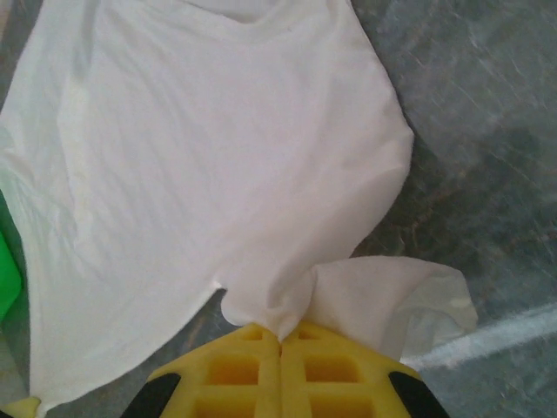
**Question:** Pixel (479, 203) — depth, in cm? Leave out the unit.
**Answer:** 20.2

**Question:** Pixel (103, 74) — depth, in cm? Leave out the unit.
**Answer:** 37.5

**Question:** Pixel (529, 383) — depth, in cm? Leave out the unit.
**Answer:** 20.2

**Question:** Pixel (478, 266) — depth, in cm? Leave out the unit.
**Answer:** 20.7

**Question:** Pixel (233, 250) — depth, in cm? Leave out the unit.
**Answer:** 31.0

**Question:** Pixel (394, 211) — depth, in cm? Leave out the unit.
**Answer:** 22.9

